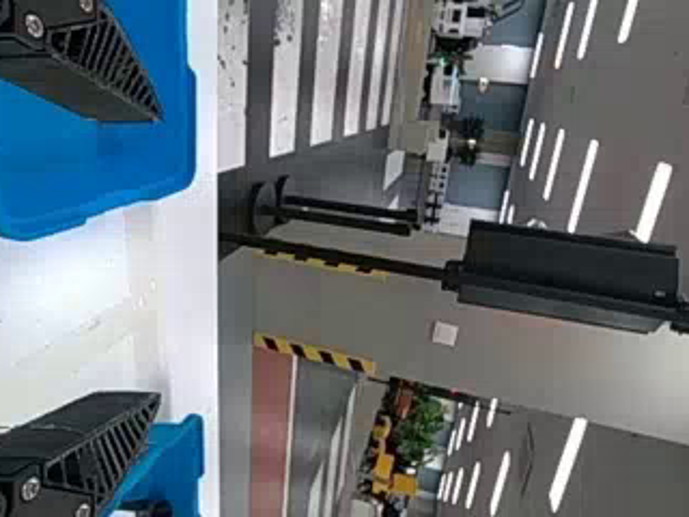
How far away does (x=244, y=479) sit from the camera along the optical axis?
329.6 cm

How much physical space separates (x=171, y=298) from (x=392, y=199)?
767.1 cm

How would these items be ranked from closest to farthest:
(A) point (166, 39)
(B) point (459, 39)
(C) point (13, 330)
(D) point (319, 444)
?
1. (C) point (13, 330)
2. (A) point (166, 39)
3. (D) point (319, 444)
4. (B) point (459, 39)

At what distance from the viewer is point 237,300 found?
8.725 ft

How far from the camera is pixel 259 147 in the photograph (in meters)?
2.62

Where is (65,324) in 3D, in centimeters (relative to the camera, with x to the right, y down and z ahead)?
(-28.0, 6.6, 45.6)

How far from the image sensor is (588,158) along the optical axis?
598.1 centimetres

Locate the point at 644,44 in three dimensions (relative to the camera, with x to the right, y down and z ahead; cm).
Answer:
(314.6, -225.5, 493.9)

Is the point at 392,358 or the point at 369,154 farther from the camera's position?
the point at 369,154

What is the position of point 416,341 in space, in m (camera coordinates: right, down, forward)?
(0.411, 0.478, 2.701)

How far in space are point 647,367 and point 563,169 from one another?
5.52 metres

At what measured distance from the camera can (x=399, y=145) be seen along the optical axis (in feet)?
23.78

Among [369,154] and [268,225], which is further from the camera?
[369,154]

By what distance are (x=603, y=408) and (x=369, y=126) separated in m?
3.73

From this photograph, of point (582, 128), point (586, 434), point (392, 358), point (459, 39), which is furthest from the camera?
point (459, 39)

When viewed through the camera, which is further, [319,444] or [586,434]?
[319,444]

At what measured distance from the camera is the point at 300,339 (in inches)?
114.23

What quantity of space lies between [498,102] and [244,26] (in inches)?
409.99

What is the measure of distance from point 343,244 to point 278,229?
1.461ft

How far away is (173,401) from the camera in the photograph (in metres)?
0.69

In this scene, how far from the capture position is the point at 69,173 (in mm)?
407

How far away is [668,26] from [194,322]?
17.731 feet

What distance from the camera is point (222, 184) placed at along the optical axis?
227.3 cm
